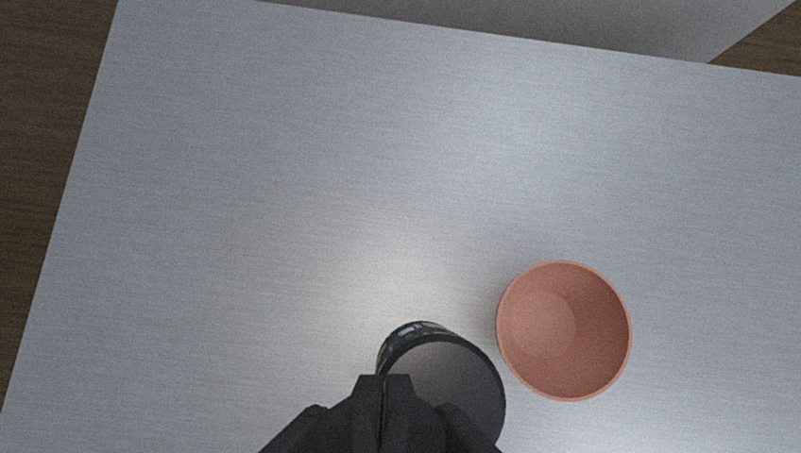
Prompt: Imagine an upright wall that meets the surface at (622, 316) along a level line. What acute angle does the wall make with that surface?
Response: roughly 12 degrees

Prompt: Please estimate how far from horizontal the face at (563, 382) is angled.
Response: roughly 62 degrees

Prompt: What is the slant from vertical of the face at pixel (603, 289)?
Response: roughly 16 degrees

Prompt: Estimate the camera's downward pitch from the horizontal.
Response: roughly 80 degrees

